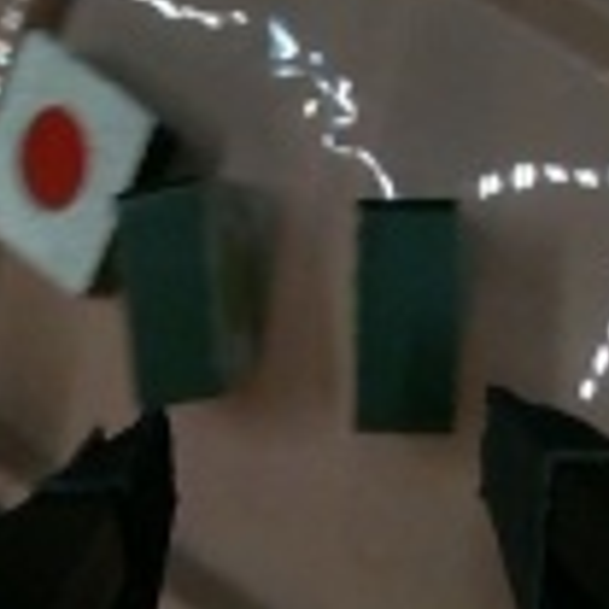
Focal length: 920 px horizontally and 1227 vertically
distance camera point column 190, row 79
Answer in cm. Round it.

Somewhere near 27 cm.

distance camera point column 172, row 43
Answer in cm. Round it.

Somewhere near 27 cm.

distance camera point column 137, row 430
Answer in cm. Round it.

Somewhere near 13 cm.

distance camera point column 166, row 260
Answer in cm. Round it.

Somewhere near 23 cm.

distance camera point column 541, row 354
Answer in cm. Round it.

Somewhere near 24 cm.

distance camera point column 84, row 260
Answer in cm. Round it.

Somewhere near 25 cm.

